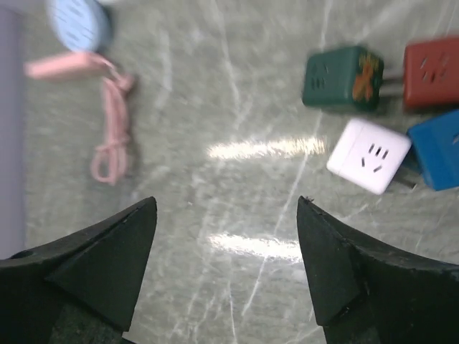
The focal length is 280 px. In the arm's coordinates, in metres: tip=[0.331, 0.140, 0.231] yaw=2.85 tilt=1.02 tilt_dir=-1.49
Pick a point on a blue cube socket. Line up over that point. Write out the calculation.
Blue cube socket: at (434, 137)
Going straight down, the gripper lands at: (325, 192)
Error right in the image: about 0.103 m
Error up in the image: about 0.049 m
Image right, in the arm's axes = (cos(yaw), sin(yaw)) = (cos(2.85), sin(2.85)) = (-0.958, 0.287)
Image up, in the arm's axes = (-sin(yaw), cos(yaw)) = (-0.287, -0.958)
Move = error right * image right + error up * image up = 0.103 * (-0.958, 0.287) + 0.049 * (-0.287, -0.958) = (-0.113, -0.017) m
Target = tip + move = (0.331, 0.140) + (-0.113, -0.017) = (0.218, 0.123) m
Distance to move = sqrt((-0.113)^2 + (-0.017)^2) = 0.114 m
Lined up already (within 0.02 m)? 0.114 >= 0.02, so no
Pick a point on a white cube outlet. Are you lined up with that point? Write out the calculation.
White cube outlet: at (370, 150)
Going straight down, the gripper lands at: (325, 192)
Error right in the image: about 0.055 m
Error up in the image: about 0.040 m
Image right, in the arm's axes = (cos(yaw), sin(yaw)) = (cos(2.85), sin(2.85)) = (-0.958, 0.287)
Image up, in the arm's axes = (-sin(yaw), cos(yaw)) = (-0.287, -0.958)
Move = error right * image right + error up * image up = 0.055 * (-0.958, 0.287) + 0.040 * (-0.287, -0.958) = (-0.064, -0.023) m
Target = tip + move = (0.331, 0.140) + (-0.064, -0.023) = (0.267, 0.117) m
Distance to move = sqrt((-0.064)^2 + (-0.023)^2) = 0.068 m
Lined up (within 0.02 m)? 0.068 >= 0.02, so no
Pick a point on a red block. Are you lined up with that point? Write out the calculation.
Red block: at (431, 60)
Going straight down, the gripper lands at: (325, 192)
Error right in the image: about 0.103 m
Error up in the image: about 0.113 m
Image right, in the arm's axes = (cos(yaw), sin(yaw)) = (cos(2.85), sin(2.85)) = (-0.958, 0.287)
Image up, in the arm's axes = (-sin(yaw), cos(yaw)) = (-0.287, -0.958)
Move = error right * image right + error up * image up = 0.103 * (-0.958, 0.287) + 0.113 * (-0.287, -0.958) = (-0.131, -0.079) m
Target = tip + move = (0.331, 0.140) + (-0.131, -0.079) = (0.200, 0.061) m
Distance to move = sqrt((-0.131)^2 + (-0.079)^2) = 0.153 m
Lined up (within 0.02 m)? 0.153 >= 0.02, so no
